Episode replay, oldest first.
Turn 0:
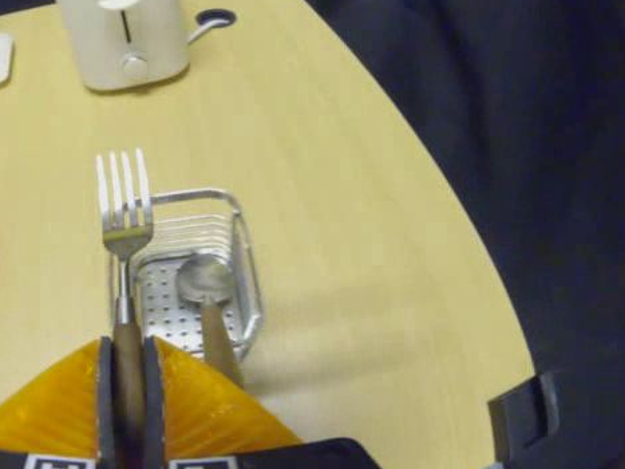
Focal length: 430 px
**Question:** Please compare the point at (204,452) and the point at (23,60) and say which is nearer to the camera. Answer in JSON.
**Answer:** {"answer": "point at (204,452)"}

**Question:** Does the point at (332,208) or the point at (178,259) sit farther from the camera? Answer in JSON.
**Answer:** {"answer": "point at (332,208)"}

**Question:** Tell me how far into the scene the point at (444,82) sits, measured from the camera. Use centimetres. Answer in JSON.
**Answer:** {"answer_cm": 86.8}

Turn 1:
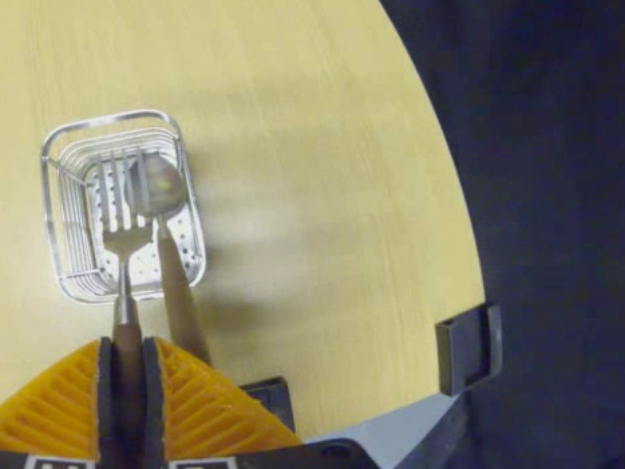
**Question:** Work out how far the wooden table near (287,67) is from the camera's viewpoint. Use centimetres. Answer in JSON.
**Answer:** {"answer_cm": 33.5}

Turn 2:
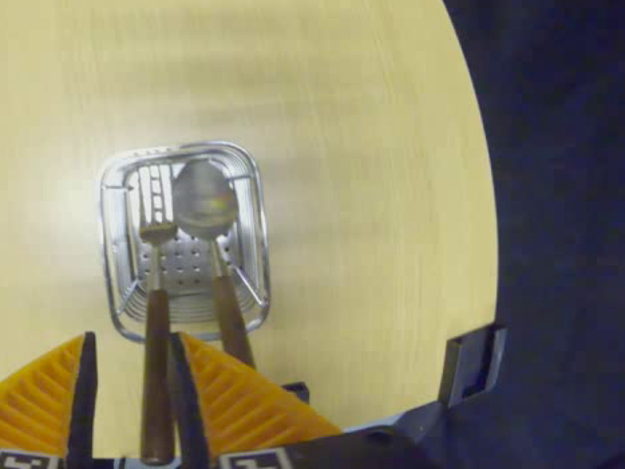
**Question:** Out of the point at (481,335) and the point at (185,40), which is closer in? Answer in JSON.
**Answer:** {"answer": "point at (185,40)"}

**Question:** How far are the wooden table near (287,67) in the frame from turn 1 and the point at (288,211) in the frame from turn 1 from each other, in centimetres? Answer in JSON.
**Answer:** {"answer_cm": 13.7}

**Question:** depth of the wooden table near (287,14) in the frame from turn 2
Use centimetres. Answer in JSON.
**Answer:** {"answer_cm": 30.2}

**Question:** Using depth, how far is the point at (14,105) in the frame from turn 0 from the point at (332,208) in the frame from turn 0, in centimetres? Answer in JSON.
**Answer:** {"answer_cm": 37.6}

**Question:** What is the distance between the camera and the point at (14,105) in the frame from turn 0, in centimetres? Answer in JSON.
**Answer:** {"answer_cm": 38.1}

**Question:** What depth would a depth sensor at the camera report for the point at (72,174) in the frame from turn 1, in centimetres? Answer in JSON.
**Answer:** {"answer_cm": 26.2}

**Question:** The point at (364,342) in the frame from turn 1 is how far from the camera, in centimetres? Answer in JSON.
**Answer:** {"answer_cm": 32.8}

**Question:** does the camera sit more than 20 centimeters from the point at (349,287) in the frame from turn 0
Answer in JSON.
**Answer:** {"answer": true}

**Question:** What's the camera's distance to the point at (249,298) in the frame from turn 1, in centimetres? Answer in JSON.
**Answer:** {"answer_cm": 30.5}

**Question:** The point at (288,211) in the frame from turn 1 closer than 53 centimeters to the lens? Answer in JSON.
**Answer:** {"answer": true}

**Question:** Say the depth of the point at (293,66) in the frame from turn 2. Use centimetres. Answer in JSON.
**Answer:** {"answer_cm": 30.7}

